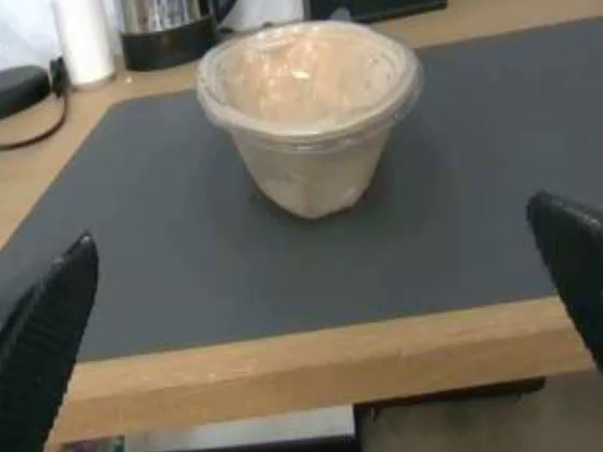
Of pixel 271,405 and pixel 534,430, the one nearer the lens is pixel 271,405.
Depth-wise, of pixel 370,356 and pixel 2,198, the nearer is pixel 370,356.
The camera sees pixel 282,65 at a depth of 43.4 cm.
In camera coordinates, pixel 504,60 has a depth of 53.1 cm.
